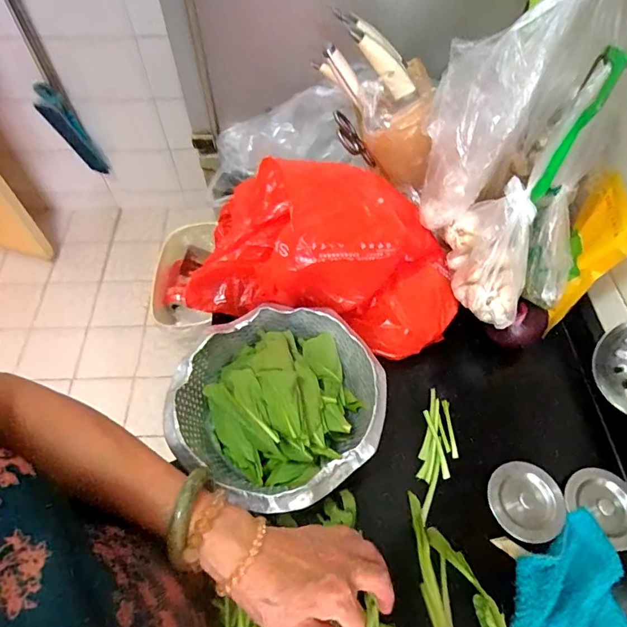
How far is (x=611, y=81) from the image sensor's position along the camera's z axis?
376 mm

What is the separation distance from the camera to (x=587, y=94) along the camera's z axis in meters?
0.39

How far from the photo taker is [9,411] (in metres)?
0.33

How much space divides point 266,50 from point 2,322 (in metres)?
1.63

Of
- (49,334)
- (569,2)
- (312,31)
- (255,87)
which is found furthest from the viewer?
(49,334)

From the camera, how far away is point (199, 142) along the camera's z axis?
0.90 metres

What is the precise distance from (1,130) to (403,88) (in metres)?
1.91

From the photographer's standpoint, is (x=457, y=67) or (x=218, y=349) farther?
(x=218, y=349)

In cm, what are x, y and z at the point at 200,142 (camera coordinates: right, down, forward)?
(-23.1, -34.9, 89.5)

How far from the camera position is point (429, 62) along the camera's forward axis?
84.2 centimetres

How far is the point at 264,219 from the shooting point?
0.54 metres

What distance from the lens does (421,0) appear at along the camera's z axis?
2.378ft

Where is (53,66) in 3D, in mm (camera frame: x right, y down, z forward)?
(-852, -810, 1437)

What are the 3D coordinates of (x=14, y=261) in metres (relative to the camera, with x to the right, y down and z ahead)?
(-1.286, -0.222, 1.886)

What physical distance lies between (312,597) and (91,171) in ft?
6.60

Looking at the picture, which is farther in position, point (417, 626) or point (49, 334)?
point (49, 334)

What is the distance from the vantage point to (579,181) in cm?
47.9

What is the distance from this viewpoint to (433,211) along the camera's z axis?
0.55 metres

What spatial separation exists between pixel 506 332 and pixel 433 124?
0.938ft

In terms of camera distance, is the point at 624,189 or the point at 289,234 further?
the point at 624,189

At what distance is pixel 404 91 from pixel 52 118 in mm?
1630

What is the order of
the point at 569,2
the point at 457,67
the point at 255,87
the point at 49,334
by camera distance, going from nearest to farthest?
1. the point at 569,2
2. the point at 457,67
3. the point at 255,87
4. the point at 49,334

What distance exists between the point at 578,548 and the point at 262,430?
1.247 feet
